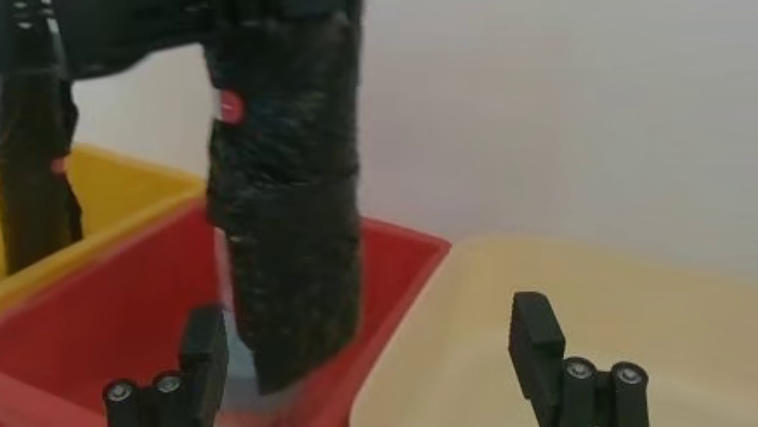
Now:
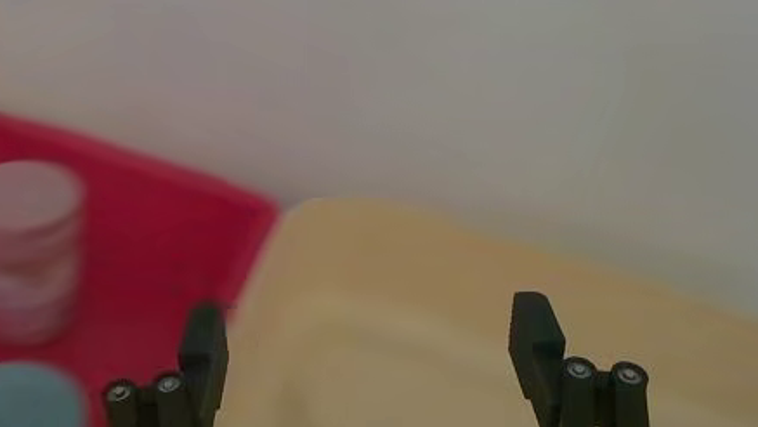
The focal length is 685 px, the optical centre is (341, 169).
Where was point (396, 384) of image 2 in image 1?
hidden
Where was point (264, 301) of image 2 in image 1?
[440, 314]
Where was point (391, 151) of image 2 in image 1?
[550, 216]
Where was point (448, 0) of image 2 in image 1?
[583, 77]
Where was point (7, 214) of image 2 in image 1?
hidden
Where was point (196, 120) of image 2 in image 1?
[383, 203]
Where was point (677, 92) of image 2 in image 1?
out of view
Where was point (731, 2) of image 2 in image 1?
out of view
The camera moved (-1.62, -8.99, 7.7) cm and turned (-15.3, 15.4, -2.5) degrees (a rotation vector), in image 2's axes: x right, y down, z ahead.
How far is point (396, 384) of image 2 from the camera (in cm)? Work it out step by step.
Match in image 1: hidden, so can't triangulate
Depth by eye ≈ 37.6 cm
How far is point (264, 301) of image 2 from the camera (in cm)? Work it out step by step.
Match in image 1: (440, 314)
Lens distortion: small
Without the rotation = (440, 314) rotated by (15.3, -15.4, 2.5) degrees = (251, 128)
Shift in y = 128 - 301 = -173 px
Pixels from centre = 128 - 169 = -41 px
Depth = (focal length · move down - pixels from centre · move ahead) / shift = (685 · (-8.99) - (-41) · 7.7) / (-173) = (-6158.15 - (-315.7)) / (-173) = -5842.45 / (-173) = 33.8 cm
